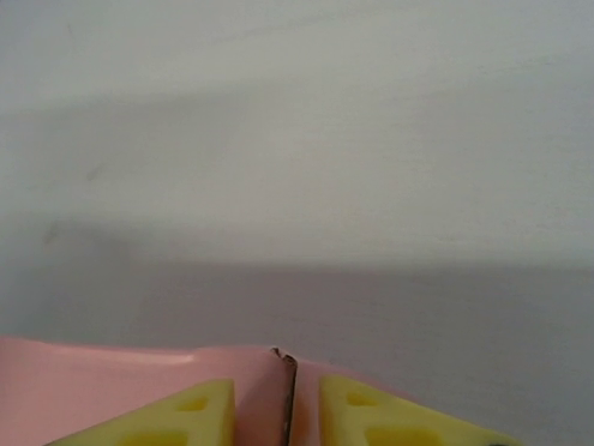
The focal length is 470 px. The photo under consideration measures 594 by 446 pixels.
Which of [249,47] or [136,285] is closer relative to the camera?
[136,285]

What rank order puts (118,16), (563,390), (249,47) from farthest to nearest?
(118,16), (249,47), (563,390)

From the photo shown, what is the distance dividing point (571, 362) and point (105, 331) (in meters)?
0.223

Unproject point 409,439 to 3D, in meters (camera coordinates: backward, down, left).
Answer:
(-0.073, 0.033, -0.017)

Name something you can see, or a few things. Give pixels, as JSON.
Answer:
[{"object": "box", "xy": [24, 392]}]

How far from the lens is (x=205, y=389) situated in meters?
0.085

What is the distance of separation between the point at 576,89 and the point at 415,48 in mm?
80

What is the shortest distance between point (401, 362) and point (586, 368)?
0.197 feet

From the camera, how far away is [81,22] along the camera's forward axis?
1.474ft

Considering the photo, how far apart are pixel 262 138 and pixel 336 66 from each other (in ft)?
0.192

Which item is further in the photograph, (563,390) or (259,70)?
(259,70)

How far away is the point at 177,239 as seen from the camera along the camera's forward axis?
0.264 m

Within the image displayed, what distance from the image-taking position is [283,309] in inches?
8.49

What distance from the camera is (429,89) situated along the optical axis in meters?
0.232

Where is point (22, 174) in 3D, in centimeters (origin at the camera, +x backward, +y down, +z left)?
(-37.4, -4.1, 22.9)

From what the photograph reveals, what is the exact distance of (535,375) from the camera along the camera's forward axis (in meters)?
0.163

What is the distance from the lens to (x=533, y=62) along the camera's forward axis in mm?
214

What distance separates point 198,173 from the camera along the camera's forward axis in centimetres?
27.9
